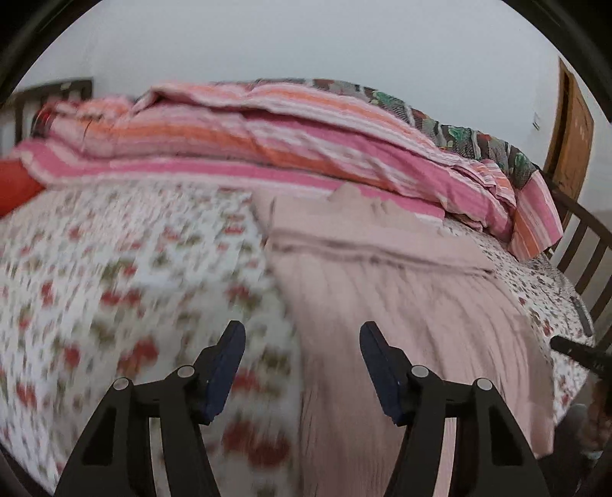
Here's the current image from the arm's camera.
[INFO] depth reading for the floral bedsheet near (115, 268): 17.0 cm
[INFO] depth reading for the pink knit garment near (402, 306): 20.5 cm
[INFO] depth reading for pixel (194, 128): 38.9 cm
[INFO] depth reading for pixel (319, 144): 43.4 cm
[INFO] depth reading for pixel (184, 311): 15.7 cm
